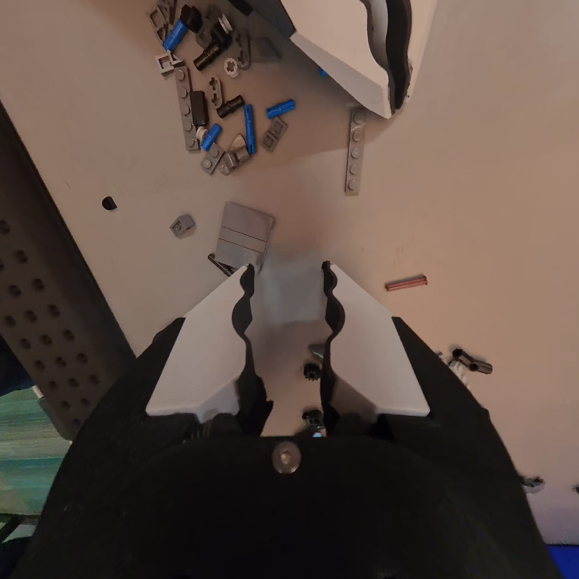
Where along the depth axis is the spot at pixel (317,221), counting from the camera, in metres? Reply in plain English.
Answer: I'd estimate 0.153 m.
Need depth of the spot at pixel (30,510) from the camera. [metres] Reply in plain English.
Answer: Somewhere near 1.857 m.
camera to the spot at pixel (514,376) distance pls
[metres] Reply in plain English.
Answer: 0.165 m.
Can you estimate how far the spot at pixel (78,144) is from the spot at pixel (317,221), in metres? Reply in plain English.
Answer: Estimated: 0.165 m.
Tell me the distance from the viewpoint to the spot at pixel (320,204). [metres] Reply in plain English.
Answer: Approximately 0.149 m.
